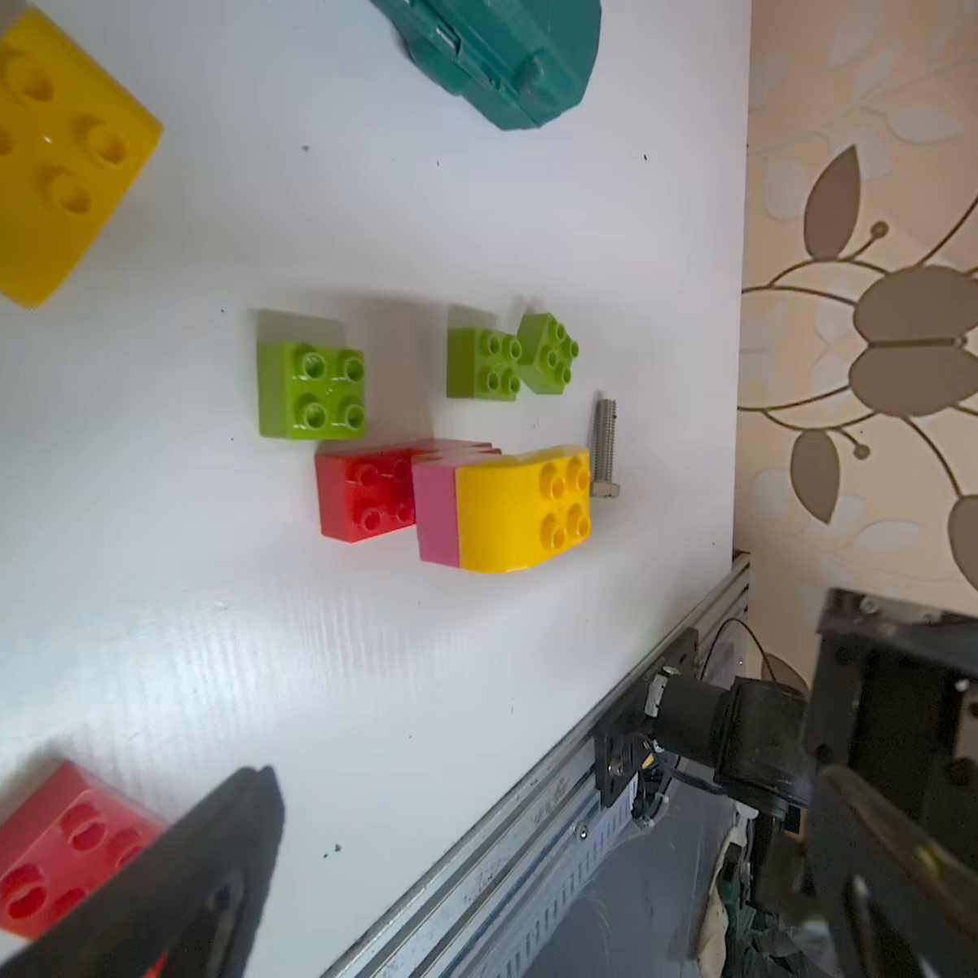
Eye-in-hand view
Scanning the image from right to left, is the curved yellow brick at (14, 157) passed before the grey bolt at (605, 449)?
no
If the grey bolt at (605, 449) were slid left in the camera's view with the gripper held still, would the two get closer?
yes
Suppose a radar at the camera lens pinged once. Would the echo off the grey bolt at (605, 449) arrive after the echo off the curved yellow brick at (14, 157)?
yes
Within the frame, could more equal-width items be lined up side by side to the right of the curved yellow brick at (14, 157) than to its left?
yes
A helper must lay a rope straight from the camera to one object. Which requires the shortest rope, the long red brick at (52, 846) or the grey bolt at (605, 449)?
the long red brick
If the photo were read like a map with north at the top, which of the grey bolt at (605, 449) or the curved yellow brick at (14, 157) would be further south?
the grey bolt
